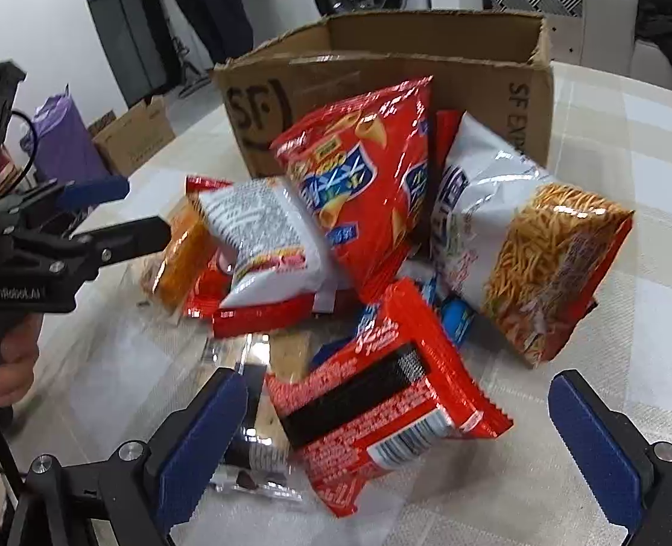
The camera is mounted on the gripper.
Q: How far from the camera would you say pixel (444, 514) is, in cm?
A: About 12.7 centimeters.
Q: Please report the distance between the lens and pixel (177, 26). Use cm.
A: Depth: 228.0 centimeters.
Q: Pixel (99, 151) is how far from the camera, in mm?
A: The camera is 1332 millimeters from pixel (99, 151).
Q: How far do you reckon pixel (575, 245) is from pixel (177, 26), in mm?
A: That's roughly 3227 millimeters.
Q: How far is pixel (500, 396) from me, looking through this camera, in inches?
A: 6.1 inches from the camera.
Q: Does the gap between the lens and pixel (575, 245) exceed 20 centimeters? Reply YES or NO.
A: NO.
